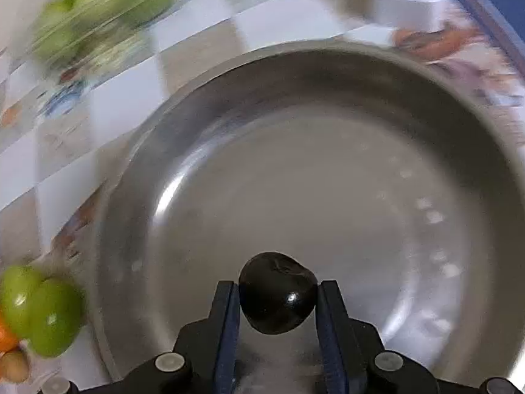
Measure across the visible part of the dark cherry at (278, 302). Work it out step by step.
Real size ≈ 2.8 cm
Endpoints: (278, 253), (278, 333)
Size in the image = 333 - 253 = 80 px
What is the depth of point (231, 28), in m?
0.261
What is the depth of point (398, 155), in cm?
19.5
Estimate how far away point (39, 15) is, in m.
0.290
